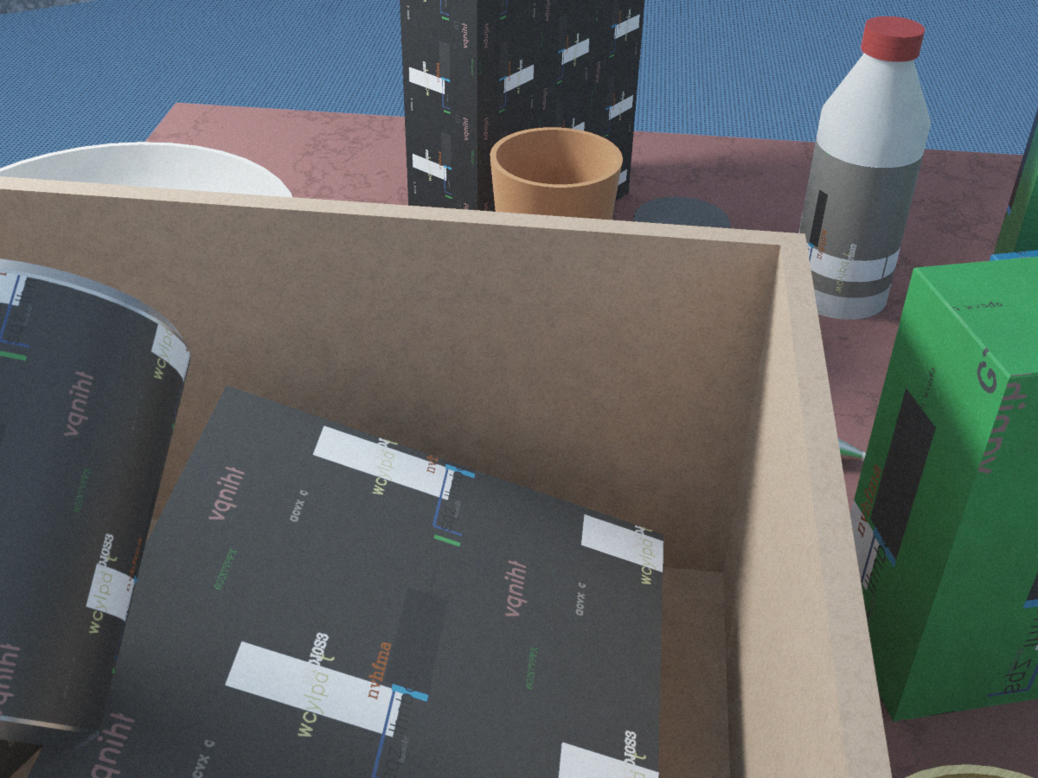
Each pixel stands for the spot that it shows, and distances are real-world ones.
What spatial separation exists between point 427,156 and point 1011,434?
15.63 inches

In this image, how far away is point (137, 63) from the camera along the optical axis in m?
2.50

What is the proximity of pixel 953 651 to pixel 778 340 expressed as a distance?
0.464 feet

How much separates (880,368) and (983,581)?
0.25 metres

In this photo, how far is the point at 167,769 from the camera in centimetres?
31.8

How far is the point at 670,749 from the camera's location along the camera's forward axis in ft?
1.48

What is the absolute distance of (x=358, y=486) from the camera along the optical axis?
0.42 m

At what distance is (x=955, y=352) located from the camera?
0.39 meters

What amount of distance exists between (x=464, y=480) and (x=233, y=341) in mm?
114

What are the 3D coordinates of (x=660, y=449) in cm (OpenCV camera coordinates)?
(5.8, 2.5, 48.8)

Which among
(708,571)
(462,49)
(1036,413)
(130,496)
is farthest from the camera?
(462,49)

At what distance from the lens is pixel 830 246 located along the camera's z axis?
0.67 meters

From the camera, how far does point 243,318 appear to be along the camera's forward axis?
47.1 centimetres

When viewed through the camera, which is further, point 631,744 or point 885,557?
point 885,557

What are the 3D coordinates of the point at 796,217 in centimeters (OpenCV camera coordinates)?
(18.4, -11.4, 78.8)

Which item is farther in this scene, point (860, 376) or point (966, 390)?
point (860, 376)

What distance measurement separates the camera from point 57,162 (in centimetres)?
68.1

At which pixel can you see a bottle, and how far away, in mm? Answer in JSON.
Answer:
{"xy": [866, 172], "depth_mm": 636}
